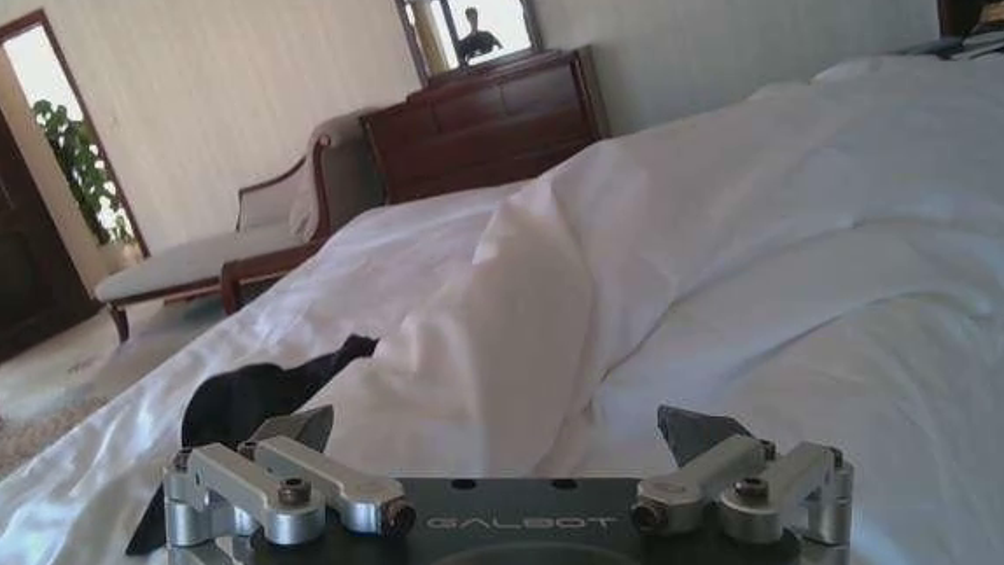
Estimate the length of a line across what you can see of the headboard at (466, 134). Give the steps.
True span ≈ 114.3 cm
Endpoints: (377, 160), (599, 98)
Span in the image = √((599 − 377)² + (160 − 98)²) = 230 px
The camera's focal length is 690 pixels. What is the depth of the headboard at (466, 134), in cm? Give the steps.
Depth = focal length × true span ÷ span in the image = 690 × 114.3 ÷ 230 = 342.9 cm
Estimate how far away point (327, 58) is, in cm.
389.5
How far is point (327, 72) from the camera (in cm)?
392.4
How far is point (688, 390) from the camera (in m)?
0.462
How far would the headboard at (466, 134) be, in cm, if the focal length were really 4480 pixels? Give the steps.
Depth = focal length × true span ÷ span in the image = 4480 × 114.3 ÷ 230 = 2226.4 cm
